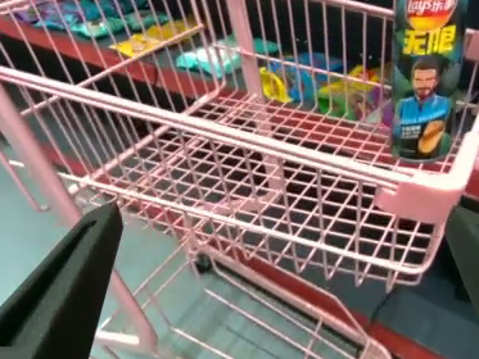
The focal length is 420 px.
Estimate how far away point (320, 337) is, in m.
0.970
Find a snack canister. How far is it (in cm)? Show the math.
Position in the image: (428, 42)
Edges: (393, 77), (457, 81)
Apparent span = √((457 - 393)² + (81 - 77)²) = 64 px
Actual span ≈ 6.1 cm
Distance from the camera = focal length × actual span / apparent span = 420 × 6.1 / 64 = 40.0 cm
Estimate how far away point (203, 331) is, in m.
1.014
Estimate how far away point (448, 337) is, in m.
0.882
